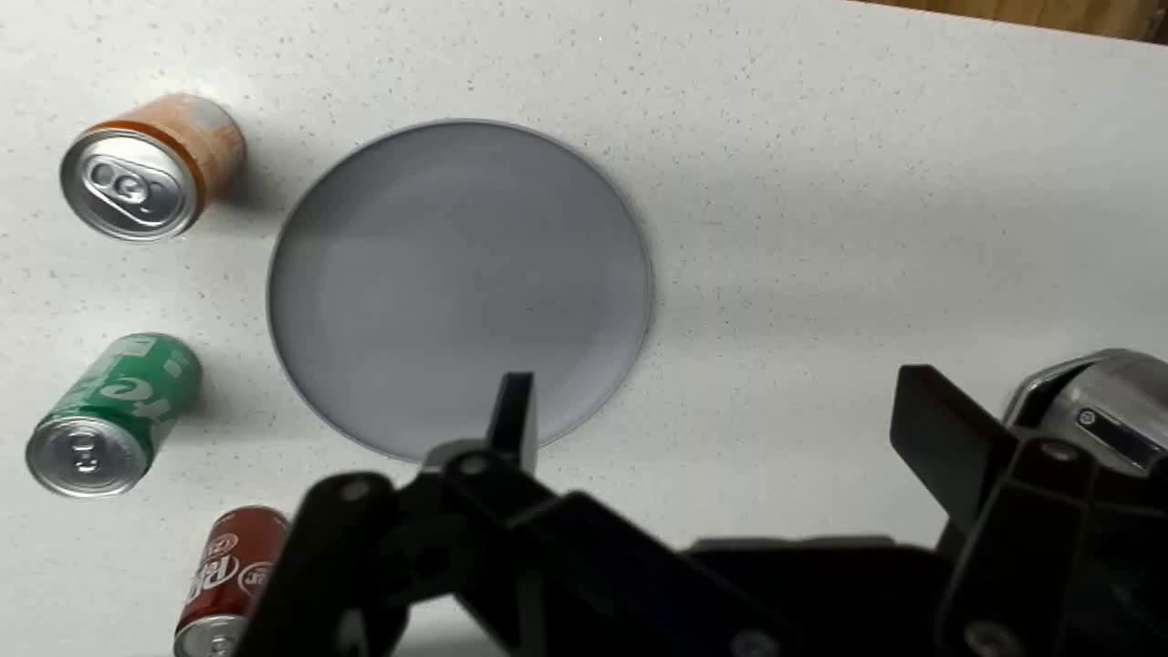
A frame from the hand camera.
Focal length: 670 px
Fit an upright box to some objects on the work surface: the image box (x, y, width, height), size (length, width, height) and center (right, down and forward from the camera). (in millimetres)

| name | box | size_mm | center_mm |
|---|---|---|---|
| green soda can | [26, 333, 176, 164] | [59, 53, 106] | [-271, 42, 401] |

